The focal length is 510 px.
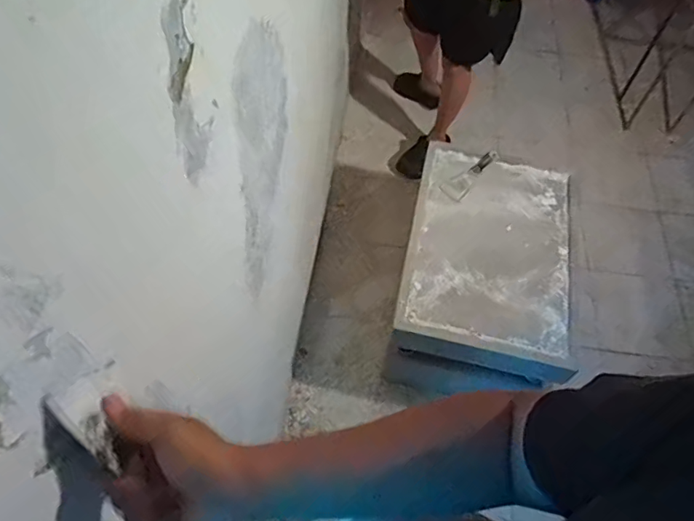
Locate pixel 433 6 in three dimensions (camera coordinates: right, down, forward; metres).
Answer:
(0.275, -0.808, 1.628)

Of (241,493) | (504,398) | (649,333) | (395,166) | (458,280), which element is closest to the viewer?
(241,493)

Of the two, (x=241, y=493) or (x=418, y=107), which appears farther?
(x=418, y=107)

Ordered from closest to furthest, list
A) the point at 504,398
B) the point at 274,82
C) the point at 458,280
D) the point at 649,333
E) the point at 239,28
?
the point at 504,398 < the point at 239,28 < the point at 274,82 < the point at 458,280 < the point at 649,333

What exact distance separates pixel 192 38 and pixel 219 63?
0.083m

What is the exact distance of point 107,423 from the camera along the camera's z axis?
372 millimetres

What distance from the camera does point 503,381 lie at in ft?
4.238

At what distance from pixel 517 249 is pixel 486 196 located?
0.179 metres

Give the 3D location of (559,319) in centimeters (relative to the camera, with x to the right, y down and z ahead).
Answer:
(50.8, 14.0, 122.2)

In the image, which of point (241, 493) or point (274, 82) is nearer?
point (241, 493)

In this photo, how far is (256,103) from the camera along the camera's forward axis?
0.752 meters

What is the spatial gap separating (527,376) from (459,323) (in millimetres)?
226

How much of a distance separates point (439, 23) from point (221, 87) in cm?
130.8

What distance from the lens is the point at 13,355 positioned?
0.303m

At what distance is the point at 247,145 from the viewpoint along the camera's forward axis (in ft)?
2.425

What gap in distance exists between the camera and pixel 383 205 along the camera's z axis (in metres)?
1.801

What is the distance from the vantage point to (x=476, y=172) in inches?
56.69

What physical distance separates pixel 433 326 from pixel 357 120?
1009mm

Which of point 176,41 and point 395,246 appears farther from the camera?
point 395,246

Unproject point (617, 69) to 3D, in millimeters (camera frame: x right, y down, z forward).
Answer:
(1153, -812, 2165)

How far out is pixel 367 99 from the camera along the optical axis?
197.0 cm

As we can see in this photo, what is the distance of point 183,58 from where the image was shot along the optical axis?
488 millimetres

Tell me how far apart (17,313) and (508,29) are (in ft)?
4.948
